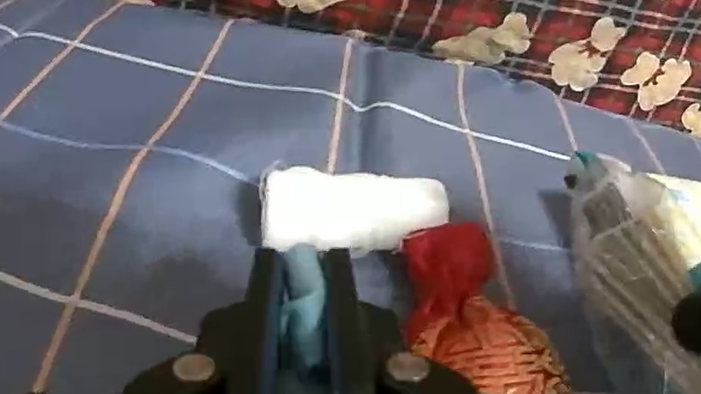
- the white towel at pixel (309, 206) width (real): 3.2 centimetres.
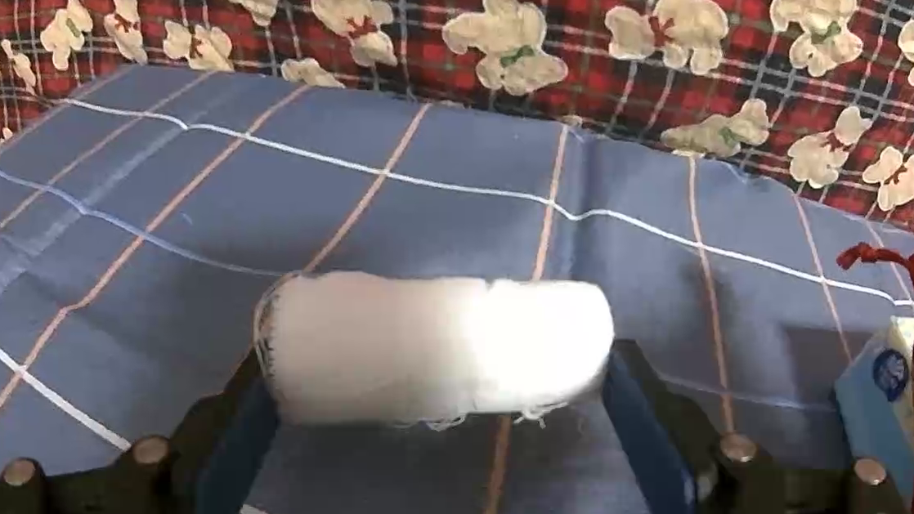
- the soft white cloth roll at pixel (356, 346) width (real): 3.3 centimetres.
